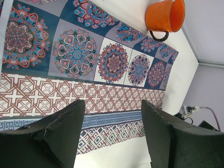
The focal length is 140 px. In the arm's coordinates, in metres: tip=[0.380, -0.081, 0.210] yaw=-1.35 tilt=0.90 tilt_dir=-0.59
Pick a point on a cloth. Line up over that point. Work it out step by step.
Cloth: at (87, 59)
Where the gripper would land: (51, 73)
Error right in the image ~ 0.088 m
Error up in the image ~ 0.022 m
Image right, in the arm's axes = (cos(yaw), sin(yaw)) = (cos(-1.35), sin(-1.35)) = (0.219, -0.976)
Image up, in the arm's axes = (-sin(yaw), cos(yaw)) = (0.976, 0.219)
Move = error right * image right + error up * image up = 0.088 * (0.219, -0.976) + 0.022 * (0.976, 0.219) = (0.041, -0.081) m
New position = tip + move = (0.380, -0.081) + (0.041, -0.081) = (0.421, -0.162) m
Distance to move = sqrt(0.041**2 + (-0.081)**2) = 0.091 m
Lined up to begin with (within 0.02 m)? 0.091 >= 0.02, so no
